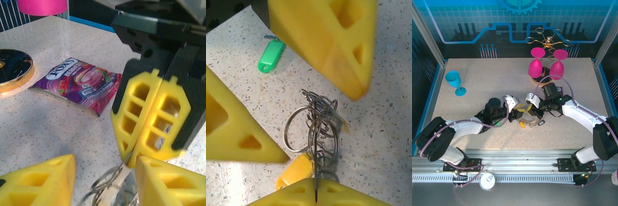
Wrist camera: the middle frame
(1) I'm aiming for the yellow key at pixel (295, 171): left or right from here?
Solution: left
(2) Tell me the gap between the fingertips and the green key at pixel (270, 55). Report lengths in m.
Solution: 0.21m
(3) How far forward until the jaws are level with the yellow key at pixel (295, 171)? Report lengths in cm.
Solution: 10cm
